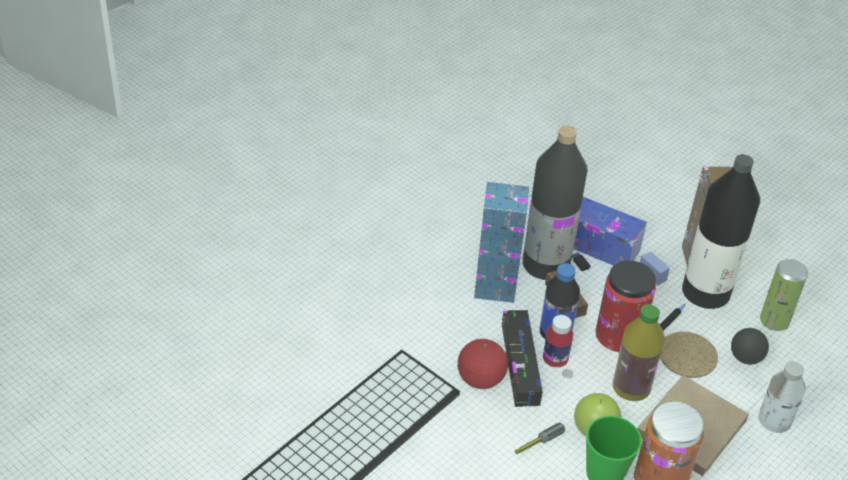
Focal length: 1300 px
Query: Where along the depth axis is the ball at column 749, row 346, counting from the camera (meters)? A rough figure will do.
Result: Maybe 2.2 m.
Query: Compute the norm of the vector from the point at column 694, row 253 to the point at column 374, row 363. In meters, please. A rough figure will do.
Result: They're about 0.6 m apart.
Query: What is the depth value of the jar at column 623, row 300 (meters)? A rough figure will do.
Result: It's about 2.1 m away.
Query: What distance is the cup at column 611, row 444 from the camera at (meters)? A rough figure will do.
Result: 2.0 m.
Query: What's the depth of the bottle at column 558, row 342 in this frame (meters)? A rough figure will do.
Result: Depth: 2.1 m.
